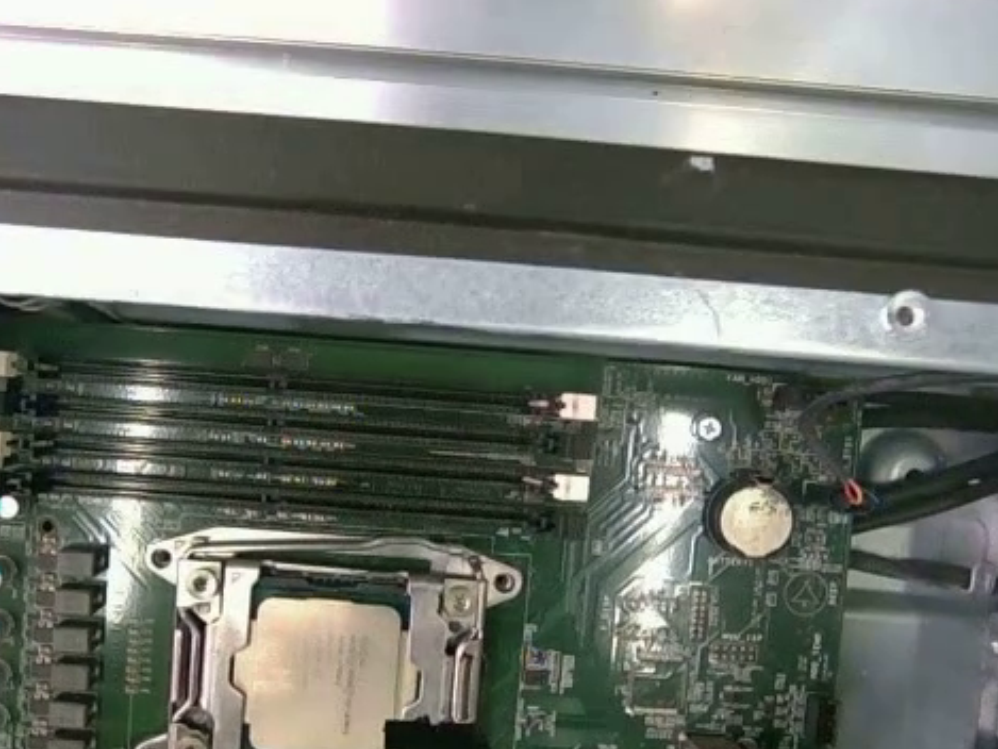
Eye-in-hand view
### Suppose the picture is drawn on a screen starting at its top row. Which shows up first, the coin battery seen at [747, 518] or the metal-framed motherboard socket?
the coin battery

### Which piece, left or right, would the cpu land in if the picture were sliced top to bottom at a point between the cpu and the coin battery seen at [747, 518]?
left

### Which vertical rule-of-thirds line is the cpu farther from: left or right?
right

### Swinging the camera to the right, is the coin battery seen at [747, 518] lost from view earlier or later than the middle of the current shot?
later

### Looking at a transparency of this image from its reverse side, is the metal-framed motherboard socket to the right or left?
right

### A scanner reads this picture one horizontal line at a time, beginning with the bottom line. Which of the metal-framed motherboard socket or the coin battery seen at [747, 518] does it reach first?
the metal-framed motherboard socket

